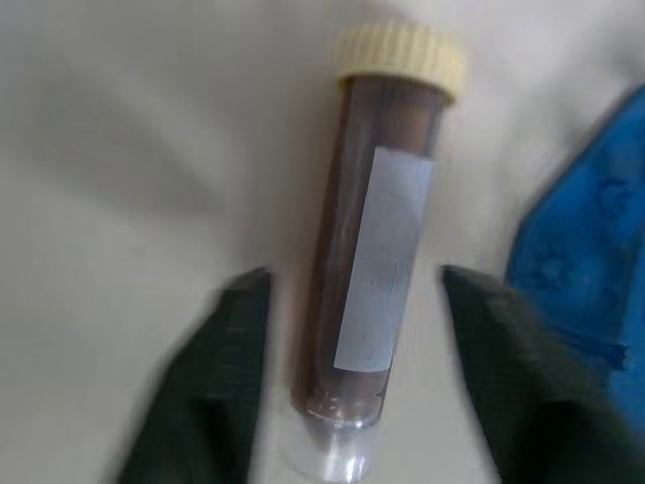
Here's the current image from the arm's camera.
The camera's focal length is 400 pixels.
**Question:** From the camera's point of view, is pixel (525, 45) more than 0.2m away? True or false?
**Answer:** false

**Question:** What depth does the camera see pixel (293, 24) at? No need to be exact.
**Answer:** 0.11m

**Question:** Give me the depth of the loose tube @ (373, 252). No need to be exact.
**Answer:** 0.10m

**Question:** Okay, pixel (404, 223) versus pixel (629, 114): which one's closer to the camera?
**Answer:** pixel (404, 223)

